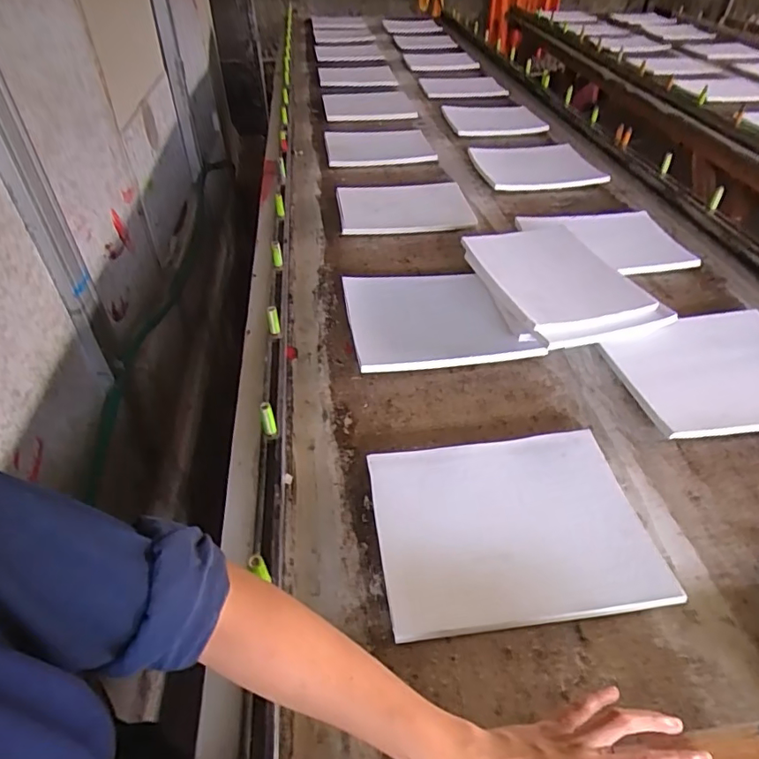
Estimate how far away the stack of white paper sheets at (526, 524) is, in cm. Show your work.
Opposite edges: (386, 601), (669, 564)
Actual span ≈ 30.0 cm
Span in pixels = sqrt((669 - 386)^2 + (601 - 564)^2) = 285 px
Focal length ≈ 520 px
Depth = focal length * actual span / span in pixels = 520 * 30.0 / 285 = 54.7 cm
